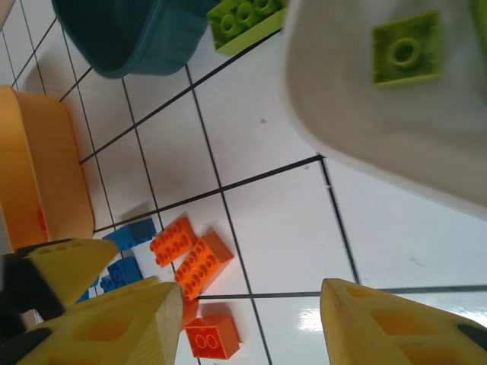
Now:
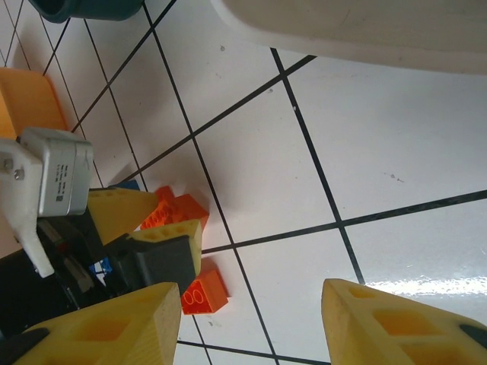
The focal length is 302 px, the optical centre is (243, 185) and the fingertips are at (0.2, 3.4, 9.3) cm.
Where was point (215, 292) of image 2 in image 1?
[228, 337]
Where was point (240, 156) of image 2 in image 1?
[269, 217]
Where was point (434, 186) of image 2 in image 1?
[449, 274]
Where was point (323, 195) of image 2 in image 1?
[347, 265]
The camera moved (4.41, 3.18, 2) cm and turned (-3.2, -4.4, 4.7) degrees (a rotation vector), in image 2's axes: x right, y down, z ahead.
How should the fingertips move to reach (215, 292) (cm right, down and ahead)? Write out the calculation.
In image 1: (228, 337)
Lens distortion: small
Corrected for the turn = (228, 337) rotated by (3.2, 4.4, -4.7) degrees = (263, 316)
Parallax in x = 263 - 215 = 48 px
Pixels from centre = 263 - 243 = 20 px
Depth = (focal length * move right - pixels from centre * move ahead) / parallax = (302 * 4.41 - 20 * 2) / 48 = (1331.82 - 40) / 48 = 1291.82 / 48 = 26.9 cm
Right of the camera = (x - centre x) * depth / focal length = (215 - 243) * 26.9 / 302 = -2.5 cm
Down from the camera = (y - centre y) * depth / focal length = (292 - 185) * 26.9 / 302 = 9.5 cm
From the fingertips = (right, down, depth) - fingertips = (-2.5, 9.5, 26.9) - (0.2, 3.4, 9.3) = (-2.7, 6.1, 17.6) cm
Between the fingers? no
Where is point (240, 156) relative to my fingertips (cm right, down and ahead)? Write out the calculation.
In image 1: (269, 217)
Lens distortion: small
Corrected for the turn = (269, 217) rotated by (3.2, 4.4, -4.7) degrees = (294, 197)
Parallax in x = 294 - 240 = 54 px
Pixels from centre = 294 - 243 = 51 px
Depth = (focal length * move right - pixels from centre * move ahead) / parallax = (302 * 4.41 - 51 * 2) / 54 = (1331.82 - 102) / 54 = 1229.82 / 54 = 22.8 cm
Right of the camera = (x - centre x) * depth / focal length = (240 - 243) * 22.8 / 302 = -0.2 cm
Down from the camera = (y - centre y) * depth / focal length = (156 - 185) * 22.8 / 302 = -2.2 cm
From the fingertips = (right, down, depth) - fingertips = (-0.2, -2.2, 22.8) - (0.2, 3.4, 9.3) = (-0.4, -5.6, 13.5) cm
Between the fingers? no
